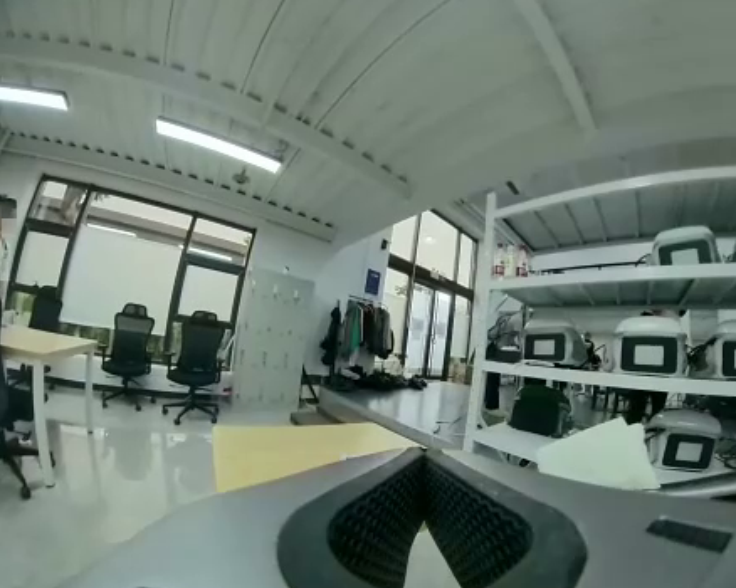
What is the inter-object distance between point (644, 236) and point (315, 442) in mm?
1922

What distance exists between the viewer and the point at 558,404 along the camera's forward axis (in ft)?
3.06

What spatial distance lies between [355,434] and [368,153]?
2.46 meters

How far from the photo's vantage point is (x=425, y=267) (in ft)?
19.52

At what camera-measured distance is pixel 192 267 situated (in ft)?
11.20

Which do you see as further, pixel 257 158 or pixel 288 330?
pixel 288 330

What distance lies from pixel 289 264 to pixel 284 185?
119.6 cm

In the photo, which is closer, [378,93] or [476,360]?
[476,360]

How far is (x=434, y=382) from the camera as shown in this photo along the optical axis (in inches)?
215.68

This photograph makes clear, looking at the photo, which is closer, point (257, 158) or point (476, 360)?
point (476, 360)

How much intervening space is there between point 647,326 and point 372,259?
14.176ft

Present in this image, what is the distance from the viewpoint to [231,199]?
11.280 ft

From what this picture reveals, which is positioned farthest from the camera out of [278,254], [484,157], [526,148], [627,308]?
[278,254]

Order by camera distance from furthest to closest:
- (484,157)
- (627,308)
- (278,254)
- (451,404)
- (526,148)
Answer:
(278,254) > (451,404) > (484,157) > (526,148) > (627,308)

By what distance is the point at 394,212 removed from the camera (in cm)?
307.3

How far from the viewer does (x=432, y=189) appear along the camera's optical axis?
8.293 ft

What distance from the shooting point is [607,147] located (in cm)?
118.7

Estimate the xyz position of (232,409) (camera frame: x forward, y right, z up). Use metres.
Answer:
(2.834, -1.712, -1.350)

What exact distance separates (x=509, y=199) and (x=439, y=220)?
1.86m

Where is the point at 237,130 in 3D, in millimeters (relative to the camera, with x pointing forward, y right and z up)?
(2252, -1310, 1604)

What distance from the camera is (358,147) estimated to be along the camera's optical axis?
2339mm

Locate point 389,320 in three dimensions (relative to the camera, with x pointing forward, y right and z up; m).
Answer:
(4.223, 0.344, -0.432)

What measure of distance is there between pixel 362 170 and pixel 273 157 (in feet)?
2.70
